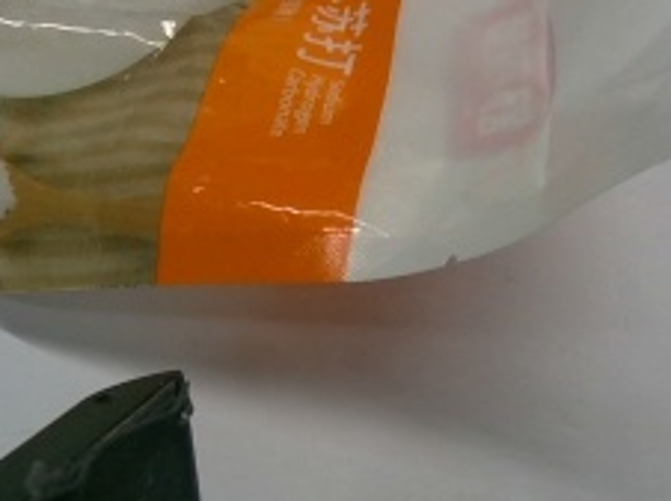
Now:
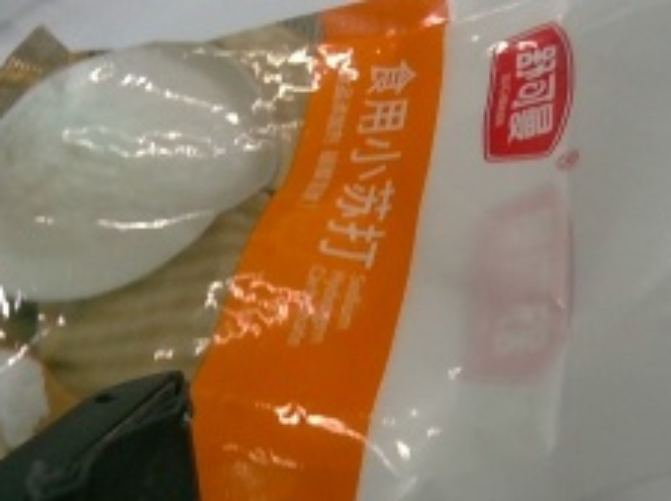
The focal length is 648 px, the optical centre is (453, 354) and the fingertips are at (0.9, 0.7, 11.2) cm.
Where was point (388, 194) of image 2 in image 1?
[363, 14]
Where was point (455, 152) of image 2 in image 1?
out of view
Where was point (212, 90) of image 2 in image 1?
out of view
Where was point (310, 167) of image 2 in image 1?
out of view
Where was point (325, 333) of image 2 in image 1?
[307, 126]
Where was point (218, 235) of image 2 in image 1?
[191, 37]
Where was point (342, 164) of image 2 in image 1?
out of view
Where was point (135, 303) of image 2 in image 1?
[104, 101]
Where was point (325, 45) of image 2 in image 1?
out of view
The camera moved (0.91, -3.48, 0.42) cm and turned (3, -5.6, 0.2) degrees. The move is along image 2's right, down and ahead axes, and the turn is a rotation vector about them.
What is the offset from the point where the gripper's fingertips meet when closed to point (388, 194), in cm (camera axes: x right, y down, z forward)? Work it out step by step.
Match in image 1: (363, 14)
Lens distortion: small
With the camera's turn undone = (363, 14) rotated by (-3, 5.6, -0.2) degrees = (427, 59)
Shift in y = 59 - 194 = -135 px
Pixels from centre = 59 - 354 = -295 px
Depth = (focal length * move down - pixels from centre * move ahead) / shift = (648 * (-3.48) - (-295) * 0.42) / (-135) = (-2255.04 - (-123.9)) / (-135) = -2131.14 / (-135) = 15.8 cm
Right of the camera = (x - centre x) * depth / focal length = (388 - 453) * 15.8 / 648 = -1.6 cm
Down from the camera = (y - centre y) * depth / focal length = (194 - 354) * 15.8 / 648 = -3.9 cm
Offset = (right, down, depth) - fingertips = (-1.6, -3.9, 15.8) - (0.9, 0.7, 11.2) = (-2.5, -4.6, 4.6) cm
Between the fingers? no
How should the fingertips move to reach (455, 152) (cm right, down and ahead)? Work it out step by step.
Match in image 1: out of view, so can't triangulate
Depth by eye ≈ 15.2 cm
Right of the camera = (x - centre x) * depth / focal length = (455 - 453) * 15.2 / 648 = 0.0 cm
Down from the camera = (y - centre y) * depth / focal length = (152 - 354) * 15.2 / 648 = -4.7 cm
Offset = (right, down, depth) - fingertips = (0.0, -4.7, 15.2) - (0.9, 0.7, 11.2) = (-0.9, -5.4, 4.0) cm
Between the fingers? no
